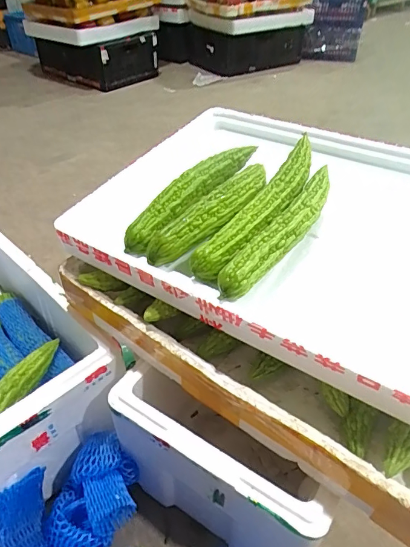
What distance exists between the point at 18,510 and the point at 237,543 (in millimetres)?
300

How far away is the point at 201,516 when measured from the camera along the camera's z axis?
1.980 ft

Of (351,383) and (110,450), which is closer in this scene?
(351,383)

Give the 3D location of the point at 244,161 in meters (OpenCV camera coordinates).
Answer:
(0.064, -0.182, 0.668)

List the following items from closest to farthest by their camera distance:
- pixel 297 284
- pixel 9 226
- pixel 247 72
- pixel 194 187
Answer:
pixel 297 284 → pixel 194 187 → pixel 9 226 → pixel 247 72

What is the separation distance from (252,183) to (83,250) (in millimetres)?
255

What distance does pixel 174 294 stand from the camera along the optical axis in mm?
493

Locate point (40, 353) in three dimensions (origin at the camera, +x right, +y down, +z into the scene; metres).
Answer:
(-0.256, 0.124, 0.639)

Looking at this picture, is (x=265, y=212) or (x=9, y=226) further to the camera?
(x=9, y=226)

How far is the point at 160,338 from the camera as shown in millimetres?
506

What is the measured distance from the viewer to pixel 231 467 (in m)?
0.454

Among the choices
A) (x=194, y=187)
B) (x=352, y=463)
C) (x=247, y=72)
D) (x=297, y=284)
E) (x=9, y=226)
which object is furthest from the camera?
(x=247, y=72)

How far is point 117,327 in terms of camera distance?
589 millimetres

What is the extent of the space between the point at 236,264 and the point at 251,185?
0.173 m

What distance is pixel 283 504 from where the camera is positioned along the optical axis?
16.88 inches

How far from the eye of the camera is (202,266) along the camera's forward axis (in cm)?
48.5

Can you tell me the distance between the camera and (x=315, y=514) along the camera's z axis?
425mm

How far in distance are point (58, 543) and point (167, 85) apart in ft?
7.586

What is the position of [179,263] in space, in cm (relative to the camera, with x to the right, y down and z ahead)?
(-3.4, -1.3, 53.7)

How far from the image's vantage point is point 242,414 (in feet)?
1.507

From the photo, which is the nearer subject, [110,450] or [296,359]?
[296,359]

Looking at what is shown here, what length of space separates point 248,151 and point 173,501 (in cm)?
56.4

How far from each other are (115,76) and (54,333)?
1.985 metres
